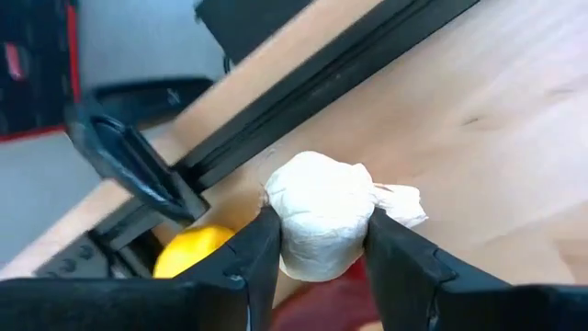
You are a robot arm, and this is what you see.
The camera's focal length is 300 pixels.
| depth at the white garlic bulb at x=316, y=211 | 9.5 cm. |
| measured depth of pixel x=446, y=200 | 13.6 cm. |
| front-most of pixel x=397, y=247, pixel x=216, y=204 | Pixel x=397, y=247. |
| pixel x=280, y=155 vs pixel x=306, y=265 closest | Pixel x=306, y=265. |
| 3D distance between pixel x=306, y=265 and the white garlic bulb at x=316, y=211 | 1.9 cm. |
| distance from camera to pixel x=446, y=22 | 10.8 cm. |
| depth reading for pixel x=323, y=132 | 13.9 cm. |
